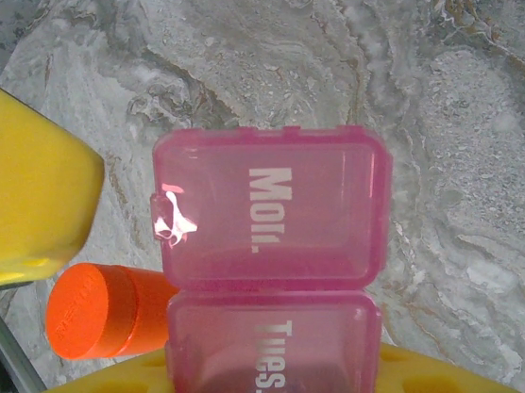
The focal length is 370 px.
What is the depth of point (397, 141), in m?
0.25
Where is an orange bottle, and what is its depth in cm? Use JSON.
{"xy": [108, 309], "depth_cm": 18.4}
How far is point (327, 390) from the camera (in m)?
0.07
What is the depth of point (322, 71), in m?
0.29
